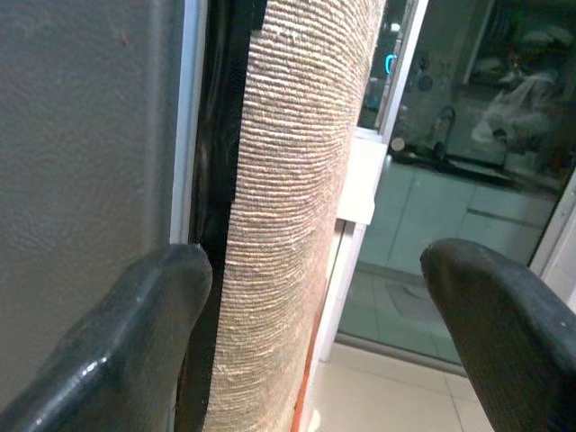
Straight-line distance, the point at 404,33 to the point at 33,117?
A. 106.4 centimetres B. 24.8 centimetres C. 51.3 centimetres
A.
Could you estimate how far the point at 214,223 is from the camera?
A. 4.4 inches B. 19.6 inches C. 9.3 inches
A.
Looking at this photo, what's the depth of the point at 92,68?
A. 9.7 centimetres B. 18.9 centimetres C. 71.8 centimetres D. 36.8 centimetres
A.
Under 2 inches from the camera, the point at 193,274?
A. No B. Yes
A.
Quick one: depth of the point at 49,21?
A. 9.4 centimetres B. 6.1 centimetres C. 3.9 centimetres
A.
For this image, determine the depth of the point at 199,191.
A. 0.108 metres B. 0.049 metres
A.
